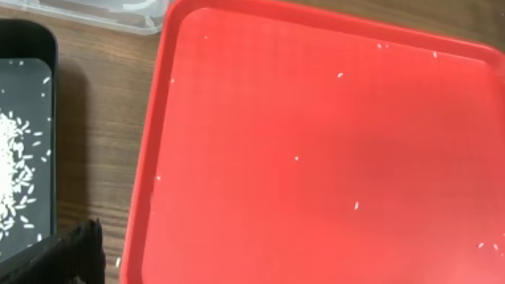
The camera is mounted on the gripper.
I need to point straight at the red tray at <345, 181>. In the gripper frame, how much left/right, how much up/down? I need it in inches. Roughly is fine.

It's 1 inch to the right and 7 inches down in the gripper's frame.

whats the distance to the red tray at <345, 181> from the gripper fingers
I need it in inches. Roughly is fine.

The red tray at <345, 181> is 12 inches away.

